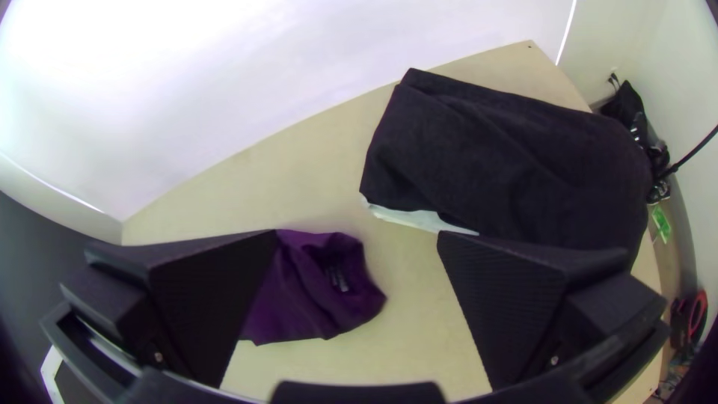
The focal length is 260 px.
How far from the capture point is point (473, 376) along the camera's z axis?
0.22m

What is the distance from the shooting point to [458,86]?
262 mm

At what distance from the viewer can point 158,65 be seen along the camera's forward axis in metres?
0.36

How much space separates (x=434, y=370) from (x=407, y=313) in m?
0.09

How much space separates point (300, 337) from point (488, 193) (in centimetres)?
30.2

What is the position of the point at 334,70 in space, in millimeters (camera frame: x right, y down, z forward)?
(-53, -214, 516)

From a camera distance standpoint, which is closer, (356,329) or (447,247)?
(447,247)

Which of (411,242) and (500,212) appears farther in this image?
(411,242)

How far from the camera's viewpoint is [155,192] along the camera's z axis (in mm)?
693

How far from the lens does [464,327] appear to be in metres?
0.25

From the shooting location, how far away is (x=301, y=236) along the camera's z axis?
33.4 cm

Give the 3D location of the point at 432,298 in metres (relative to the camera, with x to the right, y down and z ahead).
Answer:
(0.090, 0.155, 0.279)

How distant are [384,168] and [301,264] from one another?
6.52 inches

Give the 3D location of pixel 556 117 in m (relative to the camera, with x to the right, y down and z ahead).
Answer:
(0.193, -0.053, 0.194)

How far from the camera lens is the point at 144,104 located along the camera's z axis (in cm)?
41.1

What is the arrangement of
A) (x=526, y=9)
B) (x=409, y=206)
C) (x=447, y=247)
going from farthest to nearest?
(x=526, y=9) → (x=409, y=206) → (x=447, y=247)

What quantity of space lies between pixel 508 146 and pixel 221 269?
0.23 m

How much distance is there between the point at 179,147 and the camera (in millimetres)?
561

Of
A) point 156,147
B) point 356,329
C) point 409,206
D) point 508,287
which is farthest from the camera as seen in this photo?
point 156,147

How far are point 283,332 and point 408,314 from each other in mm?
176

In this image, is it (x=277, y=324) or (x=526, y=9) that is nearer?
(x=277, y=324)

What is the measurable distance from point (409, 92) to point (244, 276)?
249 millimetres

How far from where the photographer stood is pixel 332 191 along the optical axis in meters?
0.38
